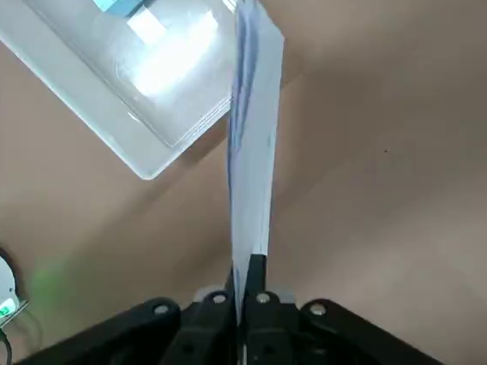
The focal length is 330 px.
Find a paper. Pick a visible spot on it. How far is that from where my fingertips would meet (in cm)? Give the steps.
Where the fingertips would meet: at (251, 272), depth ≈ 15.6 cm
Paper: at (261, 41), depth ≈ 15.2 cm
Ahead = object depth - fingertip depth = 15.2 - 15.6 = -0.4 cm
Right of the fingertips ≈ 0.5 cm
Down from the fingertips ≈ -10.7 cm
Total distance = √(ahead² + right² + down²) = √((-0.4)² + 0.5² + (-10.7)²) = 10.7 cm
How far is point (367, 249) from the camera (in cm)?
56.5
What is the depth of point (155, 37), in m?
0.47
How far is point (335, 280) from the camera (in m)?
0.59
